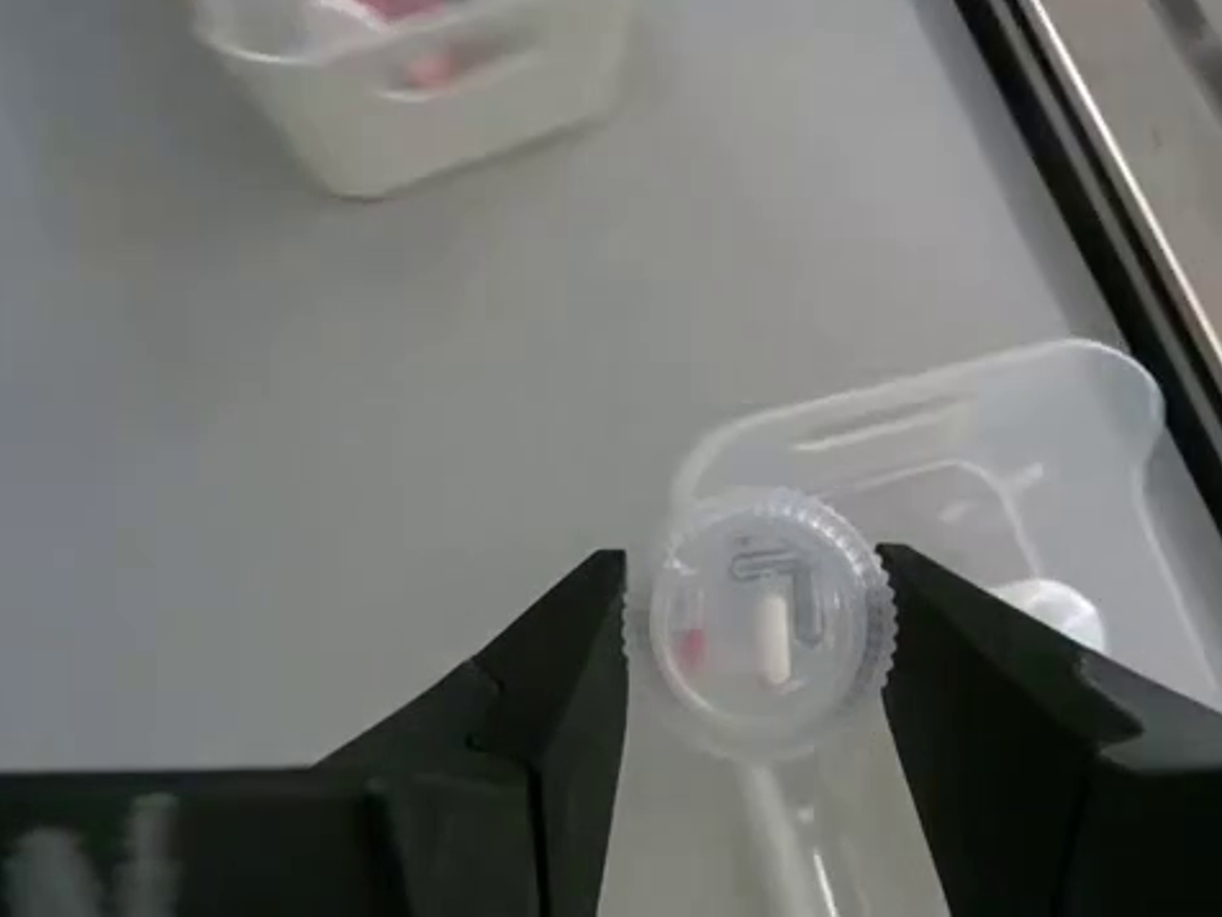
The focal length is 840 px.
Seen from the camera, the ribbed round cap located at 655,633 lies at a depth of 9.4 centimeters.
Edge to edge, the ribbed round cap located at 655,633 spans 2.8 centimeters.
